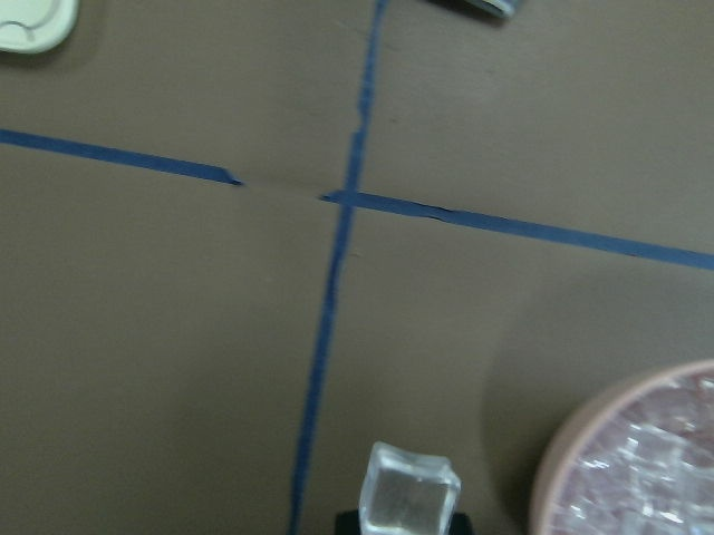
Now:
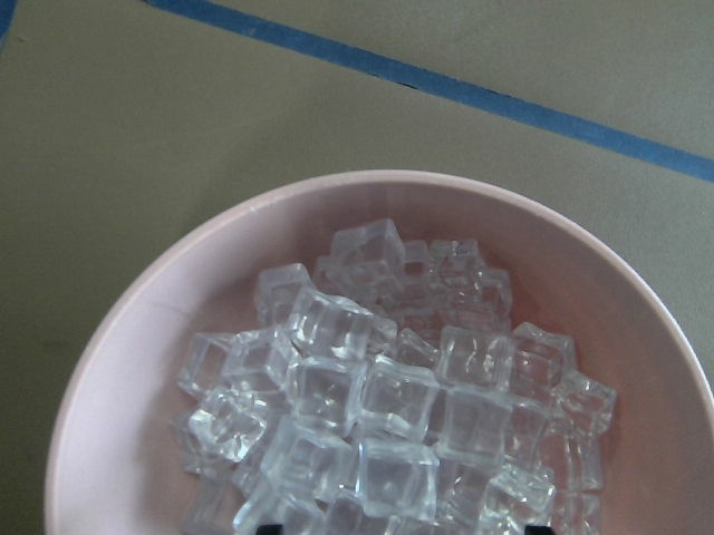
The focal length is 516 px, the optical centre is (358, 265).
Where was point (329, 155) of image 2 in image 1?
[586, 312]
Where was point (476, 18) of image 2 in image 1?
[677, 204]
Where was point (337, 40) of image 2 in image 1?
[580, 231]
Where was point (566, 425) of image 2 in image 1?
out of view
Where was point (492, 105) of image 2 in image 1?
[698, 263]
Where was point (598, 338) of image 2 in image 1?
out of view
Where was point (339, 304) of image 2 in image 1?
[653, 432]
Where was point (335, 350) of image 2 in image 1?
[656, 463]
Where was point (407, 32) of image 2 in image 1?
[629, 220]
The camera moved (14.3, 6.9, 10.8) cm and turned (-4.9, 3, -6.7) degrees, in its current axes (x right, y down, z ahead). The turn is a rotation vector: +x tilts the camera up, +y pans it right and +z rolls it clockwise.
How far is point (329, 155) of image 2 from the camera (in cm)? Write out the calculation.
Same point in image 1: (586, 312)
Lens distortion: small
Without the rotation = (586, 312) rotated by (4.9, -3, 6.7) degrees = (549, 291)
Disparity in x = 549 - 329 = 220 px
Pixels from centre = 549 - 358 = 191 px
Depth = (focal length * move right - pixels from centre * move ahead) / disparity = (516 * 14.3 - 191 * 10.8) / 220 = (7378.8 - 2062.8) / 220 = 5316 / 220 = 24.2 cm
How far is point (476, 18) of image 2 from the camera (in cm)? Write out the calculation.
Same point in image 1: (677, 204)
Lens distortion: small
Without the rotation = (677, 204) rotated by (4.9, -3, 6.7) degrees = (651, 197)
Disparity in y = 197 - 18 = 179 px
Pixels from centre = 197 - 265 = -68 px
Depth = (focal length * move down - pixels from centre * move ahead) / disparity = (516 * 6.9 - (-68) * 10.8) / 179 = (3560.4 - (-734.4)) / 179 = 4294.8 / 179 = 24.0 cm
